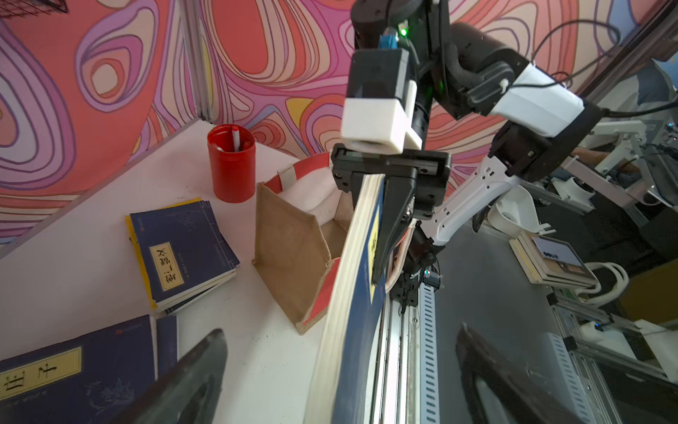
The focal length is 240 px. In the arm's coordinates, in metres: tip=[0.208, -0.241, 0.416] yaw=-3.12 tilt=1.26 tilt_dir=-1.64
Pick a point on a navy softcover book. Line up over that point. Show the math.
Navy softcover book: at (78, 380)
Where the gripper would land: (335, 348)
Error right in the picture ≈ -0.261 m
Error up in the picture ≈ 0.039 m (as if seen from straight overhead; perspective puts the point's pixel below the landing spot)
Picture right, in the arm's axes = (cos(yaw), sin(yaw)) = (cos(-3.12), sin(-3.12)) = (-1.000, -0.022)
Picture up, in the arm's axes = (-sin(yaw), cos(yaw)) = (0.022, -1.000)
Move = error right × picture right + error up × picture up = -0.261 × (-1.000, -0.022) + 0.039 × (0.022, -1.000) = (0.262, -0.033) m
New position = tip + move = (0.208, -0.241) + (0.262, -0.033) = (0.470, -0.274) m
Distance to move = √(0.262² + (-0.033)²) = 0.264 m
Lined up already (within 0.02 m)? 0.264 ≥ 0.02, so no
